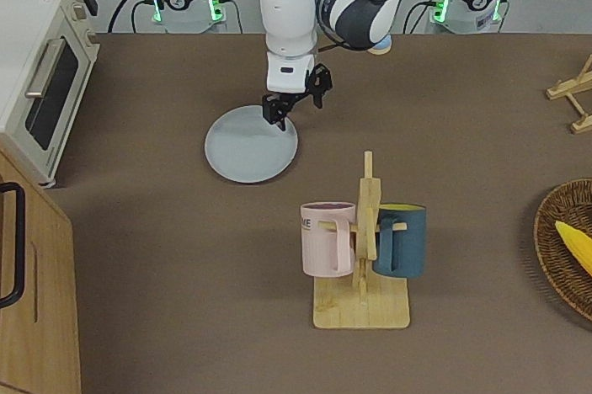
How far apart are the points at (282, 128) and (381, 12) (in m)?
0.34
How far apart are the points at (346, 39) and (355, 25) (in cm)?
3.1
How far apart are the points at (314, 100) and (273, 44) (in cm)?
23.3
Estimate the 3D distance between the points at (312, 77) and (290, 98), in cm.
6.7
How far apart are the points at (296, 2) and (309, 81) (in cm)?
19.3
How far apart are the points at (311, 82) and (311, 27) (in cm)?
13.7
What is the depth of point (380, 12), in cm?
80.8
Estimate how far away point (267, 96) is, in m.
0.96
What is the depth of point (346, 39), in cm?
82.9
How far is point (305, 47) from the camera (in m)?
0.86
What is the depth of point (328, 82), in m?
1.03
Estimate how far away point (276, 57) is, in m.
0.88
